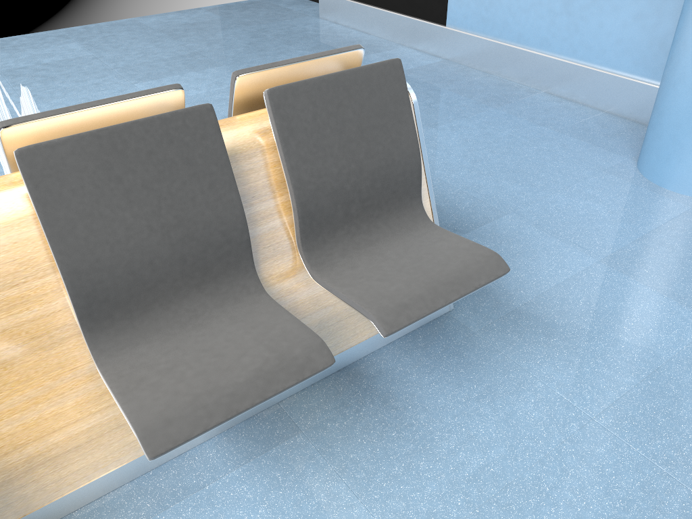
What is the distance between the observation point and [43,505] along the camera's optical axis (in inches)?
61.1

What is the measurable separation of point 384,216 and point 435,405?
2.06ft

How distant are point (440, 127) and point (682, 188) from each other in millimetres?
1395

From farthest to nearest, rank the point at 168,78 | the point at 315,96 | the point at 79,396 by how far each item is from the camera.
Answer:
the point at 168,78 → the point at 315,96 → the point at 79,396

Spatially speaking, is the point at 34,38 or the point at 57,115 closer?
the point at 57,115

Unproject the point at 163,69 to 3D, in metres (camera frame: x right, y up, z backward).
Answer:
(-1.45, 1.51, -4.74)

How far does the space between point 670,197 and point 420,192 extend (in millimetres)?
1628

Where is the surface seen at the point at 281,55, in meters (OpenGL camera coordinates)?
(-0.54, 1.72, -5.03)

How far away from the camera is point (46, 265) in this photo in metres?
1.47

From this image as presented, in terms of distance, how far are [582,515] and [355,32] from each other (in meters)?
4.95

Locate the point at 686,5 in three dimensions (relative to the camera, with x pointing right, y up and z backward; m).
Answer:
(1.56, 1.16, -2.74)

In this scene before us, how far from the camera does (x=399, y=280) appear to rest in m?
1.74

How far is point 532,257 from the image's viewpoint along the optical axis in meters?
2.55

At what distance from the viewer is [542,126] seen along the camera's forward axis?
3.71 m

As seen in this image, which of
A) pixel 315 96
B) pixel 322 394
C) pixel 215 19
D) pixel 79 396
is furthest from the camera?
pixel 215 19

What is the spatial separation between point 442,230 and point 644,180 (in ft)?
5.49

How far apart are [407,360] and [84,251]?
1.09m

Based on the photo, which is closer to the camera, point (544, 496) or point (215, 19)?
point (544, 496)

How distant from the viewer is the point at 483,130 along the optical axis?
3665mm

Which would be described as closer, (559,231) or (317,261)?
(317,261)

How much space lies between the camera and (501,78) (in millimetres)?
4477

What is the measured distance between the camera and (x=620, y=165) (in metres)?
3.25

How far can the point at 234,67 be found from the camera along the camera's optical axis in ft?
15.6
